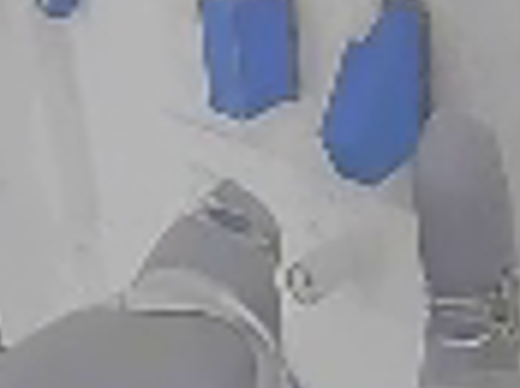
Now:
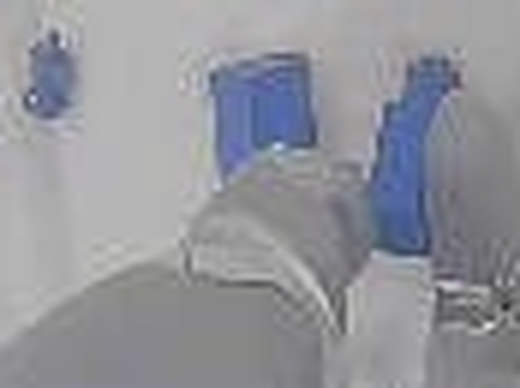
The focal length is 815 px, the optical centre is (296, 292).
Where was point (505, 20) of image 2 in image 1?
out of view
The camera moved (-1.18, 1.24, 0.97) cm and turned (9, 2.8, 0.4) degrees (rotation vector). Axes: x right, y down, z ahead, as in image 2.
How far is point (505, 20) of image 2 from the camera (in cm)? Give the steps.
Match in image 1: out of view, so can't triangulate
Depth by eye ~ 13.1 cm
